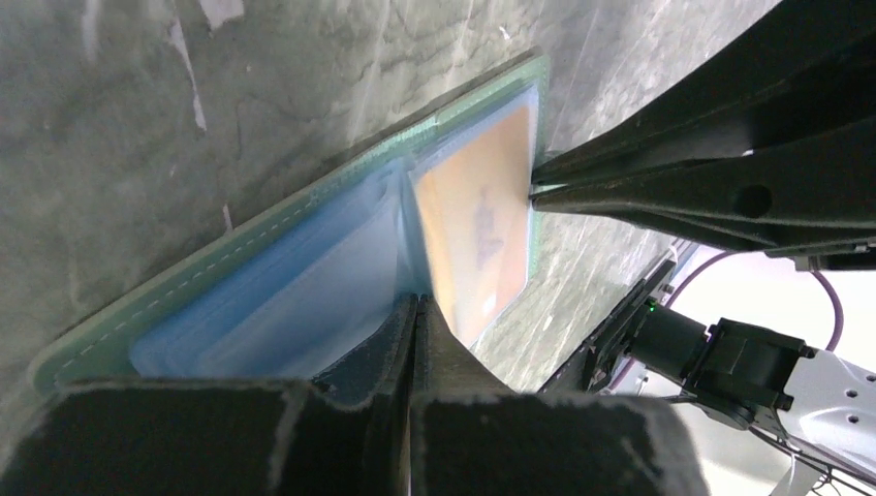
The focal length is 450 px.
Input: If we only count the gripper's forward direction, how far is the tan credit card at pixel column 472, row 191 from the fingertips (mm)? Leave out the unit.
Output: 28
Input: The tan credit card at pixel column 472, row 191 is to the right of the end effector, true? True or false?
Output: true
